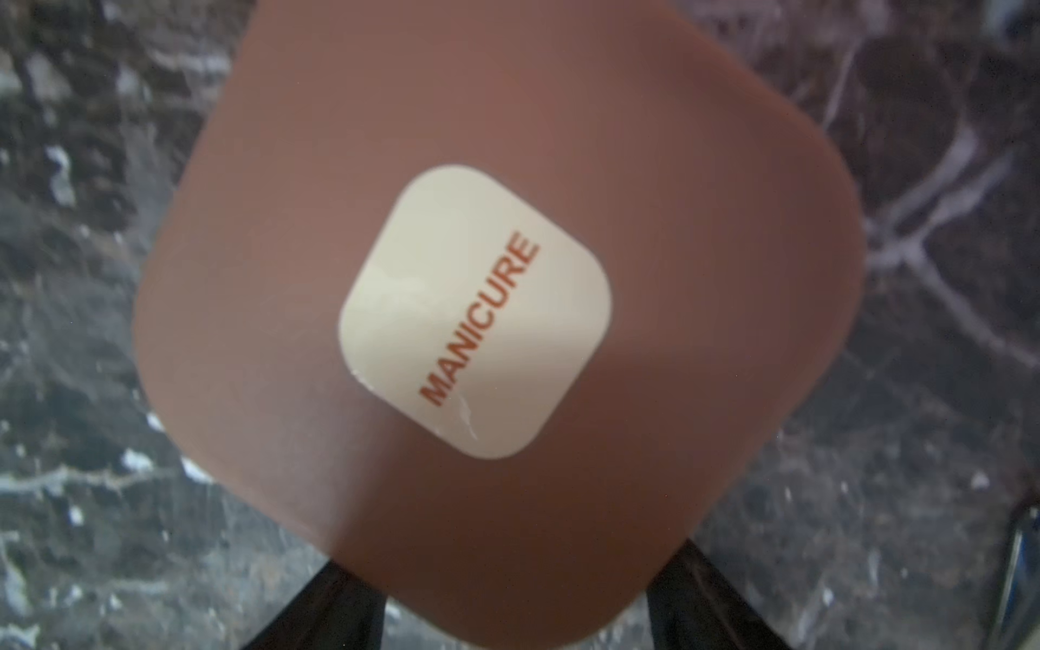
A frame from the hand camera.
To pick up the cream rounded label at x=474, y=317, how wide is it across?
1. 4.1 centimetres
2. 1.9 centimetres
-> 1
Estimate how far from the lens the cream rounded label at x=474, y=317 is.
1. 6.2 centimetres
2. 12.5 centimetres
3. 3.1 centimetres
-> 1
